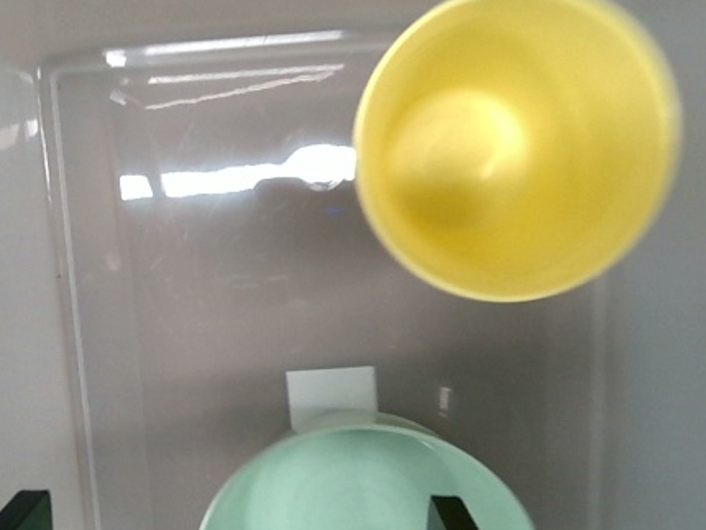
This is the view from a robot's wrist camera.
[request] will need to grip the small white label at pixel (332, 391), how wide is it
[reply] 2.1 centimeters
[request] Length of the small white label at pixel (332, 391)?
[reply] 3.6 centimeters
